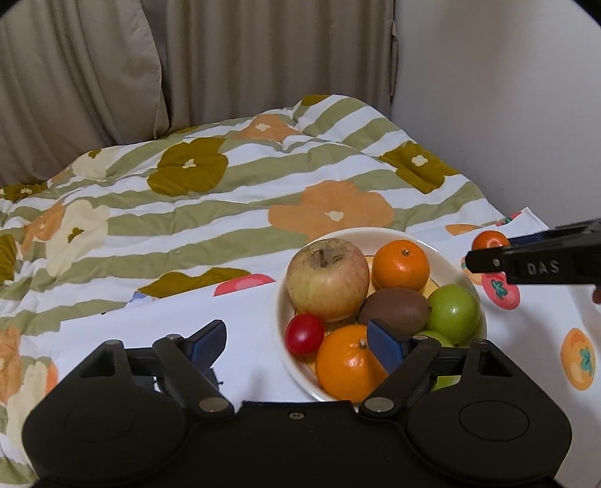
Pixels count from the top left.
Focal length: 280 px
how far away is point (448, 172) from the camera in this shot
Measure in metres.
0.690
From this vantage point, how far off is point (137, 74)? Measure in metres.
0.697
camera-to-point (280, 177) minus camera-to-point (502, 291)? Measure in metres.
0.430
Which sits closer to the camera, point (148, 371) or point (225, 389), in this frame?
point (148, 371)
Now find how far point (448, 172) is from point (408, 104). Measure in metres.
0.624
